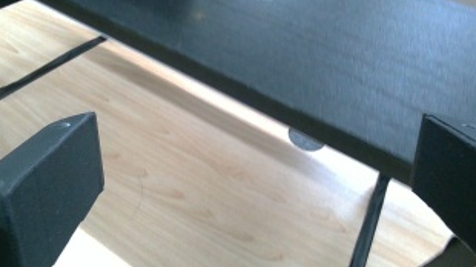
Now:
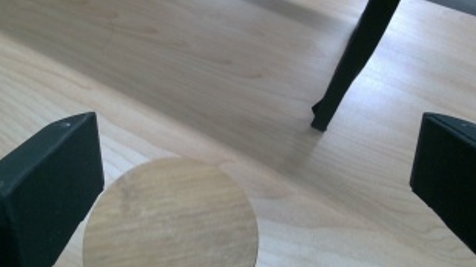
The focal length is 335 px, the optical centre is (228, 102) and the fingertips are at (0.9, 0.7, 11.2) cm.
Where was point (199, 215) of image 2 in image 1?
out of view
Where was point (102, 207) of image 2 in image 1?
out of view
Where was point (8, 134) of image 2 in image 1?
out of view
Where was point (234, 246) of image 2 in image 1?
out of view
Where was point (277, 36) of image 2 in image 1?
[297, 202]
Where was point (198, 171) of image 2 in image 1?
out of view
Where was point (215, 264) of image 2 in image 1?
out of view
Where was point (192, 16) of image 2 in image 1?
[216, 175]
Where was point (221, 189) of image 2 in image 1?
out of view
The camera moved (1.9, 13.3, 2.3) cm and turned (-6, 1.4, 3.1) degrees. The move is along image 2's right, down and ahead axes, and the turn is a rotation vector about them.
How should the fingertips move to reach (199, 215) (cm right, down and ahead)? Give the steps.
Same point in image 1: out of view, so can't triangulate
Estimated depth ≈ 13.0 cm
Right of the camera = (x − centre x) × depth ÷ focal length = (199 − 228) × 13.0 ÷ 335 = -1.1 cm
Down from the camera = (y − centre y) × depth ÷ focal length = (215 − 102) × 13.0 ÷ 335 = 4.4 cm
Offset = (right, down, depth) − fingertips = (-1.1, 4.4, 13.0) − (0.9, 0.7, 11.2) = (-2.0, 3.7, 1.8) cm
Between the fingers? no
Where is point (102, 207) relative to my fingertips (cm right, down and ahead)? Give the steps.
Same point in image 1: out of view, so can't triangulate
Estimated depth ≈ 12.9 cm
Right of the camera = (x − centre x) × depth ÷ focal length = (102 − 228) × 12.9 ÷ 335 = -4.9 cm
Down from the camera = (y − centre y) × depth ÷ focal length = (207 − 102) × 12.9 ÷ 335 = 4.0 cm
Offset = (right, down, depth) − fingertips = (-4.9, 4.0, 12.9) − (0.9, 0.7, 11.2) = (-5.8, 3.3, 1.7) cm
Between the fingers? no
